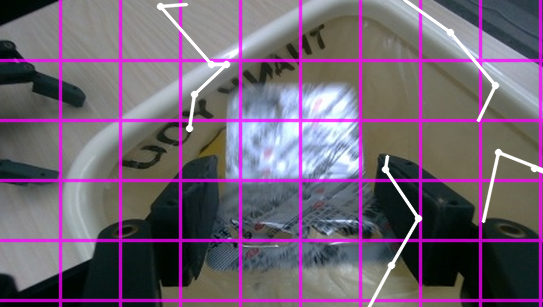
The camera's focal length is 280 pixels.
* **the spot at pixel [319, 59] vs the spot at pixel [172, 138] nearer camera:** the spot at pixel [172, 138]
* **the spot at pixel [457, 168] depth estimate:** 139 mm
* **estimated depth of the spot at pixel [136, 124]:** 102 mm
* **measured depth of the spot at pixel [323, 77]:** 166 mm
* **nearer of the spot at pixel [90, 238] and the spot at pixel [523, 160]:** the spot at pixel [90, 238]
